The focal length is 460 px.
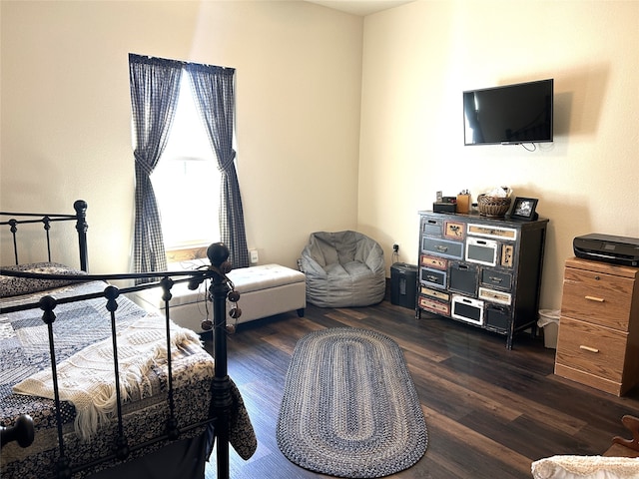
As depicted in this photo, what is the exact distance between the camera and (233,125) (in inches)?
167

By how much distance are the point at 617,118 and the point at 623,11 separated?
0.71 m

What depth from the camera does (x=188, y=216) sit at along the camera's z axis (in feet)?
13.6

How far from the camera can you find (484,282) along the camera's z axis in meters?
3.62

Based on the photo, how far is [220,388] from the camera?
176 cm

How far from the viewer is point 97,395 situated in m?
1.56

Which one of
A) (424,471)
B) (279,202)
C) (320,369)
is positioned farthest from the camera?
(279,202)

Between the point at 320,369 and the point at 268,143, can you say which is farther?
the point at 268,143

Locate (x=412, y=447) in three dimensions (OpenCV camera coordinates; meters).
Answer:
(0.47, 1.04, 2.28)

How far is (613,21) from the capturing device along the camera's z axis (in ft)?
10.4

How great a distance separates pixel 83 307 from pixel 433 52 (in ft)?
12.1

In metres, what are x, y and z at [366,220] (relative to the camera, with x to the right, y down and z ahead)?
(0.54, -0.22, 5.24)

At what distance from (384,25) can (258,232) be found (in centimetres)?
254

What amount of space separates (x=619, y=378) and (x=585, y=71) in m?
2.14

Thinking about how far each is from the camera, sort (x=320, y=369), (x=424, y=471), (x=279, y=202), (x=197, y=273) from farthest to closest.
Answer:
(x=279, y=202) > (x=320, y=369) > (x=424, y=471) > (x=197, y=273)

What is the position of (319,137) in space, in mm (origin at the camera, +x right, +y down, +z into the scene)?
(5, -1091, 4871)

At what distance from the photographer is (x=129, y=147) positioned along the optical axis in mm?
3660

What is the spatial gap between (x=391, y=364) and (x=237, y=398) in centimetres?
161

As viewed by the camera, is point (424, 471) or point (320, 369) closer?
point (424, 471)

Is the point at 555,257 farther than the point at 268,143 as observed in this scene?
No

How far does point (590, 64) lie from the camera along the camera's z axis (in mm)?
3287

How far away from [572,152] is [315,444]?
110 inches

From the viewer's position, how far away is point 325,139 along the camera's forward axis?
4.92 meters
